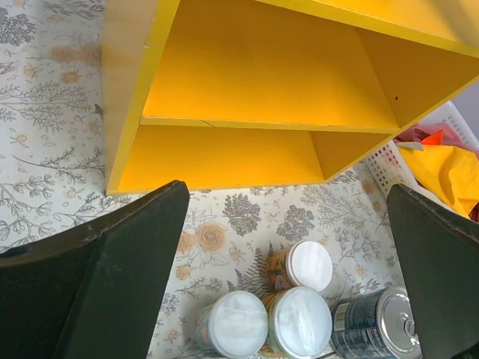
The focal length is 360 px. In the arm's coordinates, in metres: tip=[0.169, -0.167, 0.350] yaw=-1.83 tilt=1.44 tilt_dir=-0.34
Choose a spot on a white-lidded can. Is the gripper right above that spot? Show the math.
White-lidded can: at (305, 264)
Spot straight below the gripper: (140, 298)
Error right in the image ≈ 0.178 m
Error up in the image ≈ 0.044 m
Image right, in the arm's axes = (cos(yaw), sin(yaw)) = (cos(-1.83), sin(-1.83)) = (-0.256, -0.967)
Image up, in the arm's axes = (-sin(yaw), cos(yaw)) = (0.967, -0.256)
Move = error right · image right + error up · image up = 0.178 · (-0.256, -0.967) + 0.044 · (0.967, -0.256) = (-0.003, -0.183) m
Goal = tip + move = (0.169, -0.167) + (-0.003, -0.183) = (0.166, -0.350) m
Length of the move = √((-0.003)² + (-0.183)²) = 0.183 m
Lined up (within 0.02 m)? 0.183 ≥ 0.02, so no
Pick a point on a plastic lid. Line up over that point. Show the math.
Plastic lid: at (238, 320)
Spot straight below the gripper: (140, 298)
Error right in the image ≈ 0.095 m
Error up in the image ≈ -0.024 m
Image right, in the arm's axes = (cos(yaw), sin(yaw)) = (cos(-1.83), sin(-1.83)) = (-0.256, -0.967)
Image up, in the arm's axes = (-sin(yaw), cos(yaw)) = (0.967, -0.256)
Move = error right · image right + error up · image up = 0.095 · (-0.256, -0.967) + (-0.024) · (0.967, -0.256) = (-0.048, -0.086) m
Goal = tip + move = (0.169, -0.167) + (-0.048, -0.086) = (0.121, -0.253) m
Length of the move = √((-0.048)² + (-0.086)²) = 0.098 m
Lined up already (within 0.02 m)? 0.098 ≥ 0.02, so no
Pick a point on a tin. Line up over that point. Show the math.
Tin: at (373, 323)
Spot straight below the gripper: (140, 298)
Error right in the image ≈ 0.256 m
Error up in the image ≈ -0.023 m
Image right, in the arm's axes = (cos(yaw), sin(yaw)) = (cos(-1.83), sin(-1.83)) = (-0.256, -0.967)
Image up, in the arm's axes = (-sin(yaw), cos(yaw)) = (0.967, -0.256)
Move = error right · image right + error up · image up = 0.256 · (-0.256, -0.967) + (-0.023) · (0.967, -0.256) = (-0.088, -0.242) m
Goal = tip + move = (0.169, -0.167) + (-0.088, -0.242) = (0.081, -0.409) m
Length of the move = √((-0.088)² + (-0.242)²) = 0.258 m
Lined up already (within 0.02 m)? 0.258 ≥ 0.02, so no
